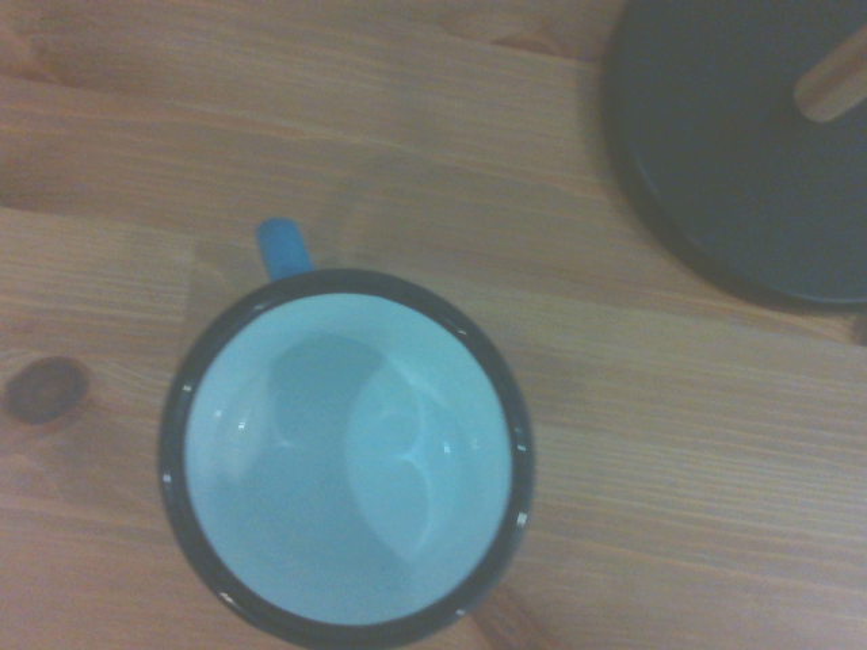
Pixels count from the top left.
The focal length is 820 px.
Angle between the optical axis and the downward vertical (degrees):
13 deg
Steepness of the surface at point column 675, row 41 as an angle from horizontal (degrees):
3 deg
